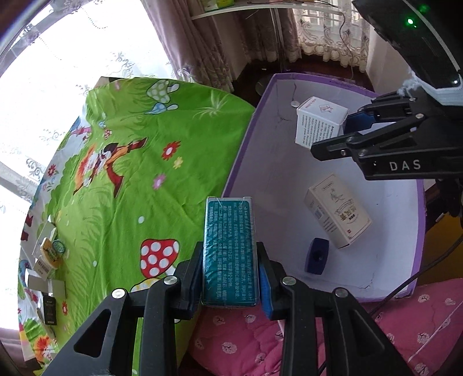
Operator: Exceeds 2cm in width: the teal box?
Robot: yes
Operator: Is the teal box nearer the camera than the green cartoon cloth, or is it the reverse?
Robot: the teal box
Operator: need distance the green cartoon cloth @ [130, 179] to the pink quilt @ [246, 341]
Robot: 28.2cm
